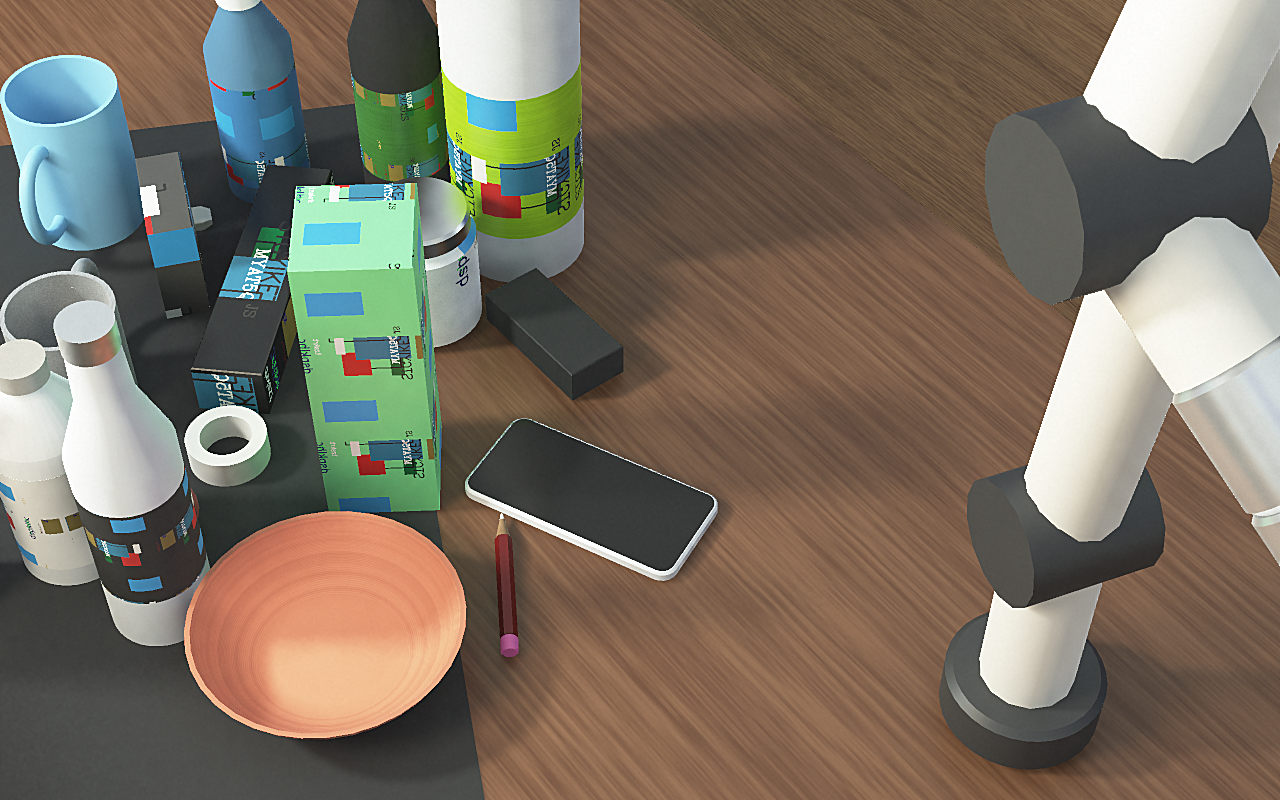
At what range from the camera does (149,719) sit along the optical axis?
3.580 ft

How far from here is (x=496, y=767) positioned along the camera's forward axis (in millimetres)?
1072

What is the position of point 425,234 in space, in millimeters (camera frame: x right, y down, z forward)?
(-133, -102, 1222)

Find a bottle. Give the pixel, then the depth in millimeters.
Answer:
[39, 467], 1078 millimeters

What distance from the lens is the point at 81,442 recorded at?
1.014 metres

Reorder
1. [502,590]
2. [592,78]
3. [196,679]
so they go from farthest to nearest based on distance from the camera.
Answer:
[592,78]
[502,590]
[196,679]

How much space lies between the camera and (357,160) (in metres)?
1.414

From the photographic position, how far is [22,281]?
4.355ft

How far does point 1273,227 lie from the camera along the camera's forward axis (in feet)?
8.333

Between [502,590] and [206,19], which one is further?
[206,19]

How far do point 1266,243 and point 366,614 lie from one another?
1713mm

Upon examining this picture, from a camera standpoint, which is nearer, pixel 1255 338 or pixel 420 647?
pixel 1255 338

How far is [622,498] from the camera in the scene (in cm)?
119.1

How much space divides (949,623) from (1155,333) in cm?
49.0

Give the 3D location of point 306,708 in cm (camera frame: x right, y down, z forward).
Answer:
(-18.4, 17.1, 109.2)

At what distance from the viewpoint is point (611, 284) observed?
4.361 feet

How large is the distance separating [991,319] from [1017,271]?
61.6 cm

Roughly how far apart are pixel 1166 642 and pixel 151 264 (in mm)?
705
